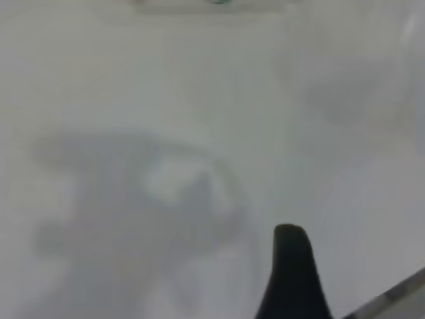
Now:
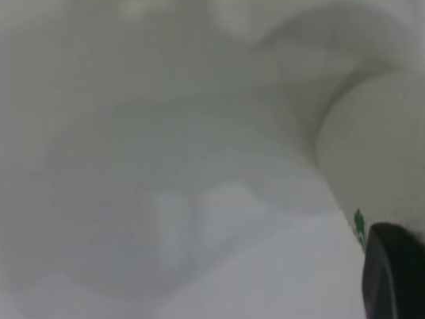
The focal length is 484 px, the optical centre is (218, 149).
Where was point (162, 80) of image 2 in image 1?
[80, 24]
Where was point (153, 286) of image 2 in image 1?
[79, 152]
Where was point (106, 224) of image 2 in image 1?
[50, 107]
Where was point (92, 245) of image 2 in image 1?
[41, 120]
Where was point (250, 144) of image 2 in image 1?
[131, 62]
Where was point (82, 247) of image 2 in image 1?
[36, 121]
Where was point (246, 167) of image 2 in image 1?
[130, 76]
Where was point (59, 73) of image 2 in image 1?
[27, 20]
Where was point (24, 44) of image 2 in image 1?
[10, 5]
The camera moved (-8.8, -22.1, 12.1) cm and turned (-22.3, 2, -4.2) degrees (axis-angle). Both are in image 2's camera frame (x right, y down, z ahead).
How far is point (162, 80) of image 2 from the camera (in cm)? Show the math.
Same point in image 1: (80, 24)
Lens distortion: small
Without the rotation = (80, 24) rotated by (22.3, -2, 4.2) degrees = (49, -230)
Disparity in y = -230 − 80 = -310 px
Pixels from centre = -230 − 149 = -379 px
Depth = (focal length × move down − pixels from centre × move ahead) ÷ disparity = (484 × (-22.1) − (-379) × 12.1) ÷ (-310) = (-10696.4 − (-4585.9)) ÷ (-310) = -6110.5 ÷ (-310) = 19.7 cm
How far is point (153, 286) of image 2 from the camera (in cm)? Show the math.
Same point in image 1: (79, 152)
Lens distortion: small
Without the rotation = (79, 152) rotated by (22.3, -2, 4.2) degrees = (55, -59)
Disparity in y = -59 − 286 = -345 px
Pixels from centre = -59 − 149 = -208 px
Depth = (focal length × move down − pixels from centre × move ahead) ÷ disparity = (484 × (-22.1) − (-208) × 12.1) ÷ (-345) = (-10696.4 − (-2516.8)) ÷ (-345) = -8179.6 ÷ (-345) = 23.7 cm
